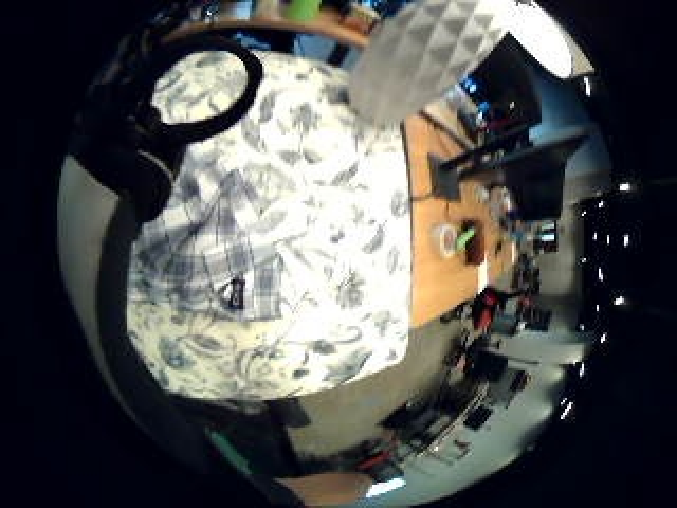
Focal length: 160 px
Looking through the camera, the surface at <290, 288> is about 224 millimetres away.
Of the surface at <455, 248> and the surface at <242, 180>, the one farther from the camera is the surface at <455, 248>.
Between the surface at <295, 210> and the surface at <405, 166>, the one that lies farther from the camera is the surface at <405, 166>.
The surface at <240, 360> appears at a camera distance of 188 millimetres.
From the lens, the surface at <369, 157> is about 270 millimetres away.
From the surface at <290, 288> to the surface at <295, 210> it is 114 millimetres.
